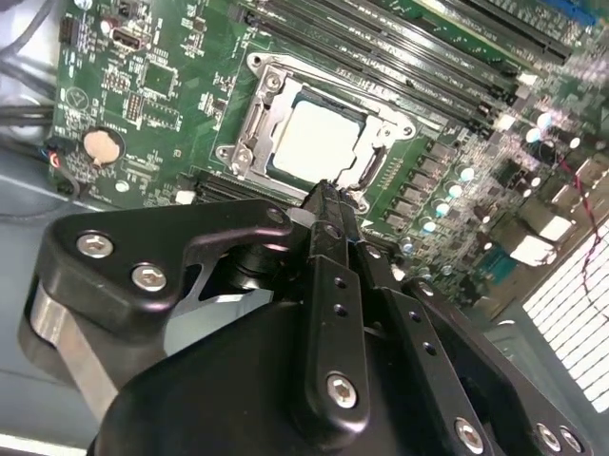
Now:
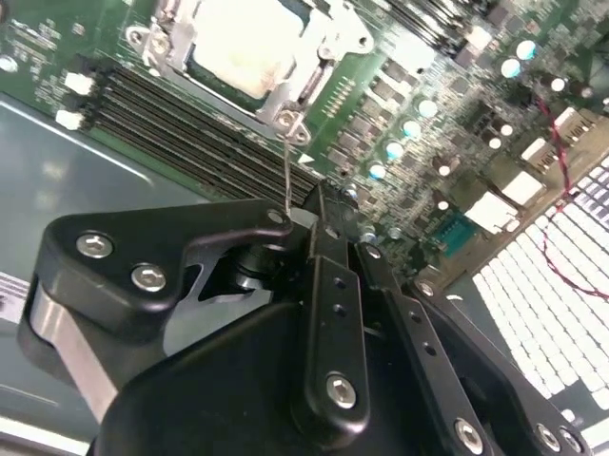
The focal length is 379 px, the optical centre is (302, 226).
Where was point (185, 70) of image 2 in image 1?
[265, 173]
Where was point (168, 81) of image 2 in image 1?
[250, 180]
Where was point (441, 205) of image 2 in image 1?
[486, 246]
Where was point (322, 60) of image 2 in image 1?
[375, 149]
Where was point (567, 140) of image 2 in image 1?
[589, 183]
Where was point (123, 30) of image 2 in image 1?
[213, 149]
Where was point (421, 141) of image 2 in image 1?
[462, 196]
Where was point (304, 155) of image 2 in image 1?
[365, 220]
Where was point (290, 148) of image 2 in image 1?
hidden
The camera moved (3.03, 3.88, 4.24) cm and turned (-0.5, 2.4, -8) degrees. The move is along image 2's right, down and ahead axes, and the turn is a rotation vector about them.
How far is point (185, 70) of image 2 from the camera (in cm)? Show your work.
Match in image 1: (265, 173)
Lens distortion: small
Without the rotation = (265, 173) rotated by (0.5, -2.4, 8) degrees = (257, 164)
Shift in y = 164 - 70 = 94 px
Pixels from centre = 164 - 226 = -62 px
Depth = (focal length * move down - pixels from centre * move ahead) / shift = (379 * 3.88 - (-62) * 4.24) / 94 = (1470.52 - (-262.88)) / 94 = 1733.4 / 94 = 18.4 cm
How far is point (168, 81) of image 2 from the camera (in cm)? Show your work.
Match in image 1: (250, 180)
Lens distortion: small
Without the rotation = (250, 180) rotated by (0.5, -2.4, 8) degrees = (241, 168)
Shift in y = 168 - 81 = 87 px
Pixels from centre = 168 - 226 = -58 px
Depth = (focal length * move down - pixels from centre * move ahead) / shift = (379 * 3.88 - (-58) * 4.24) / 87 = (1470.52 - (-245.92)) / 87 = 1716.44 / 87 = 19.7 cm
